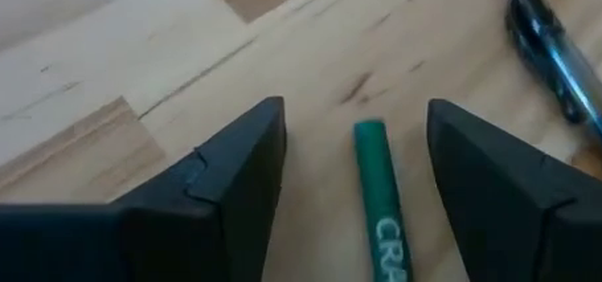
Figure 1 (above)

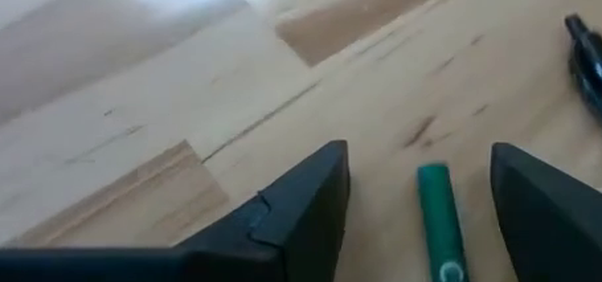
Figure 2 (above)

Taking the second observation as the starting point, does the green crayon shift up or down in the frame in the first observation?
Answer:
Up.
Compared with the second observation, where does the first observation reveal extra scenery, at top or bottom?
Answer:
Bottom.
